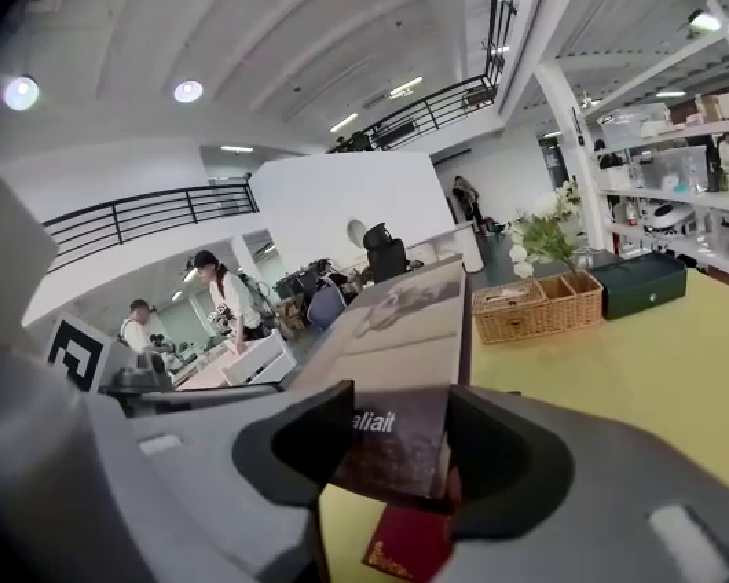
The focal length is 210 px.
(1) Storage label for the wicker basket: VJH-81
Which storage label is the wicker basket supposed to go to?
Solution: The wicker basket should go to VJH-81.
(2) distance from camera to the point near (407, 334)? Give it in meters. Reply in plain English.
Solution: 0.13 m or so.
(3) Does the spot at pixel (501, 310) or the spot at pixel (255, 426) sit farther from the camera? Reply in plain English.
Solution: the spot at pixel (501, 310)
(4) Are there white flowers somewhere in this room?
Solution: Yes, there are.
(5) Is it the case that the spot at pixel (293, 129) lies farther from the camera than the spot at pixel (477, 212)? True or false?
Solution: true
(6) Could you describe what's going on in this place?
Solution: A gripper is holding a printed item with a picture on its cover above a yellow tabletop, with a wicker basket and a green box nearby. Behind it is a large white indoor space with railings along an upper level and shelves on the right. A few people are in the background, including two on the left around a work surface.
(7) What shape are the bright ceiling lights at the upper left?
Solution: Round
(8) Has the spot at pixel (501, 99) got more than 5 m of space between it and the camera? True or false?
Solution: false
